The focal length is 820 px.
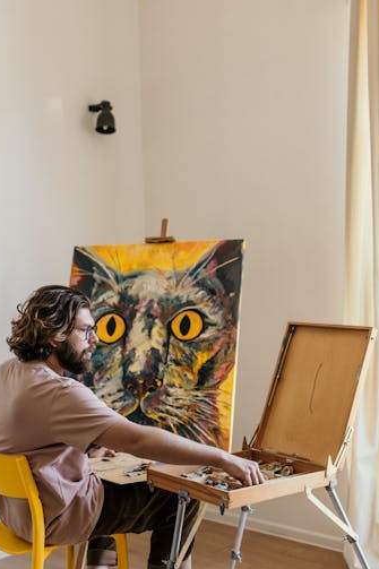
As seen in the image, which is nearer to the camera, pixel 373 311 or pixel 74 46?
pixel 373 311

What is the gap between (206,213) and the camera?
367 centimetres

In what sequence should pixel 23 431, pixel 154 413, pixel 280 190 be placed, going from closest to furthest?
pixel 23 431, pixel 154 413, pixel 280 190

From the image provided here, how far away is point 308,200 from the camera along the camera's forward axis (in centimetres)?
333

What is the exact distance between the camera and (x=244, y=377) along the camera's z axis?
356 centimetres

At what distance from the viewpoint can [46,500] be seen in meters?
2.22

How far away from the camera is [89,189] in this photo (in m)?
3.67

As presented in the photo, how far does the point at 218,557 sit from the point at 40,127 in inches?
74.5

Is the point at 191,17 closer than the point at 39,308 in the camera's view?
No

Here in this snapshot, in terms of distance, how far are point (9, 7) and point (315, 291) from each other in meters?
1.66

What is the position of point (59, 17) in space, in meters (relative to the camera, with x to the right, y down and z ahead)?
(-0.55, -1.13, 3.52)

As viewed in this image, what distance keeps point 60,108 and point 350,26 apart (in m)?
1.25

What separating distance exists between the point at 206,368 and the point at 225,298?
25cm

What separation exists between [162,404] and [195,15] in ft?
5.89

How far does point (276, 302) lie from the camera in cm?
344

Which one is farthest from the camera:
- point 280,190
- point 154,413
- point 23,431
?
point 280,190

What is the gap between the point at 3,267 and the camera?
329cm

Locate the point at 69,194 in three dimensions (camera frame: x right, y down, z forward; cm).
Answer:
(-52, -39, 357)

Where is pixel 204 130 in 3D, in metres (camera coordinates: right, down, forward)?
(0.06, -0.67, 3.66)

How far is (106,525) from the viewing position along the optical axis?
2.34 metres

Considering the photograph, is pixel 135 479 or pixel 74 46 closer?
pixel 135 479

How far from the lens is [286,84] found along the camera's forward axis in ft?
11.0

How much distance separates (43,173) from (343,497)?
179cm
